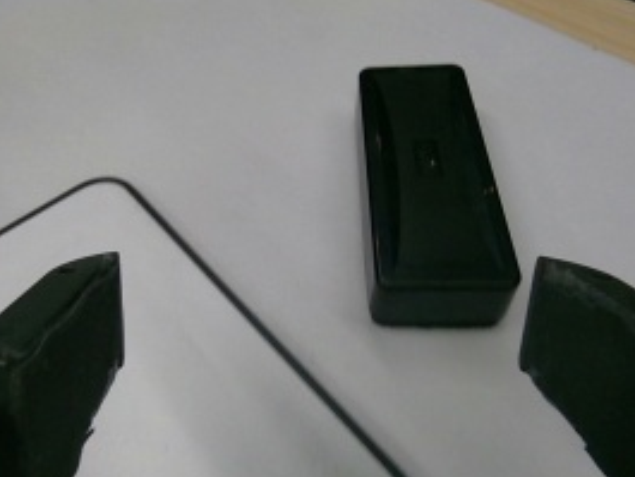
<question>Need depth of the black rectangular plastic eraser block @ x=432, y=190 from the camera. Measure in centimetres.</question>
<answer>20 cm</answer>
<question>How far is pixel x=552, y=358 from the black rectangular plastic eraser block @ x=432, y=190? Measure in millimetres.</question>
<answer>117 mm</answer>
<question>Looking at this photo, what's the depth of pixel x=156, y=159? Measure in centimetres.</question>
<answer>26 cm</answer>
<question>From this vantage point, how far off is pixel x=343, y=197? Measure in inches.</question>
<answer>9 in</answer>
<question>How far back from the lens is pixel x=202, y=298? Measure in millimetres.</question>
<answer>204 mm</answer>
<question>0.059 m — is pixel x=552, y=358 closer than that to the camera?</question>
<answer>no</answer>
